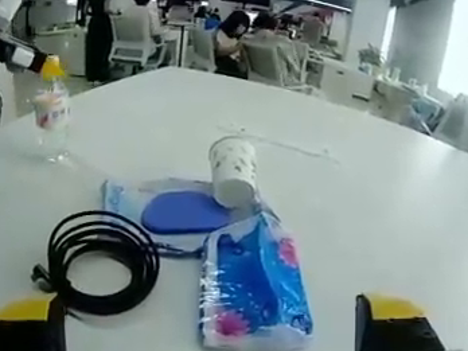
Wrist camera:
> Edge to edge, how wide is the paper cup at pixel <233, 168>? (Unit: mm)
58 mm
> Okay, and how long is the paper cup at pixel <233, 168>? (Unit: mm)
96 mm
